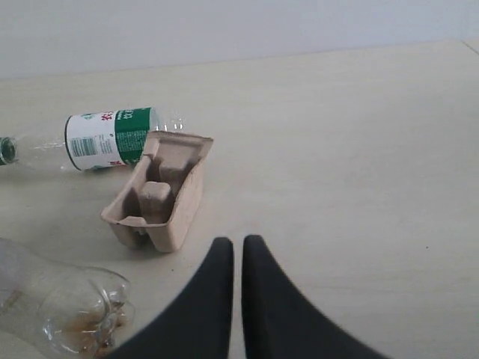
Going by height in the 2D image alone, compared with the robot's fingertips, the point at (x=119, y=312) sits lower.
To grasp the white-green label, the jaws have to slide left.
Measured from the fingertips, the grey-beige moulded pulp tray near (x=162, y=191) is 21.7 cm away.
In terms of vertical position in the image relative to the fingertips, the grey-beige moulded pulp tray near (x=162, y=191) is further up.
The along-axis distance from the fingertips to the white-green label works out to 28.5 cm.
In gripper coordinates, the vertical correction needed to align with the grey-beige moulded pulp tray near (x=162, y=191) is 6.5 cm down.
